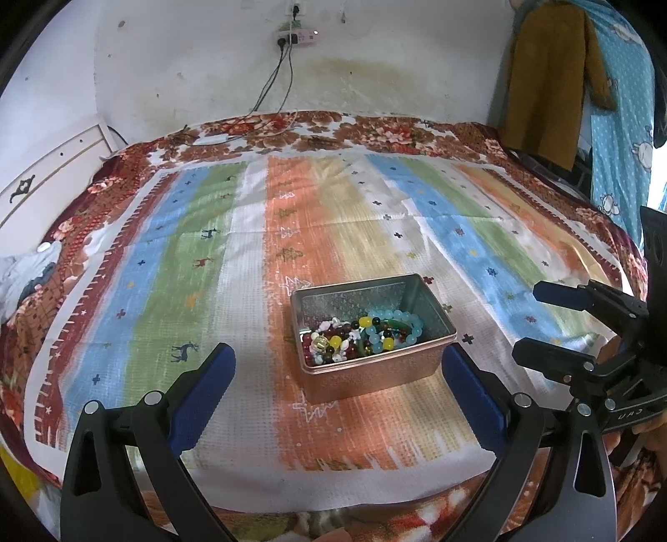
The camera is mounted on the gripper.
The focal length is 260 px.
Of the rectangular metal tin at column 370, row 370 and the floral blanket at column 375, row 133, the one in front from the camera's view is the rectangular metal tin.
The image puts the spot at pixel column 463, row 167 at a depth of 83.3 centimeters.
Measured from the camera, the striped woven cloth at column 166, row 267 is 35.0 centimeters away.
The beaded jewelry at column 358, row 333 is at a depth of 27.7 centimeters.
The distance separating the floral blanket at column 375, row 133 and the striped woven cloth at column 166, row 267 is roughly 91.4 centimeters.
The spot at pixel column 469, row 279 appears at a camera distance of 37.4 centimeters.
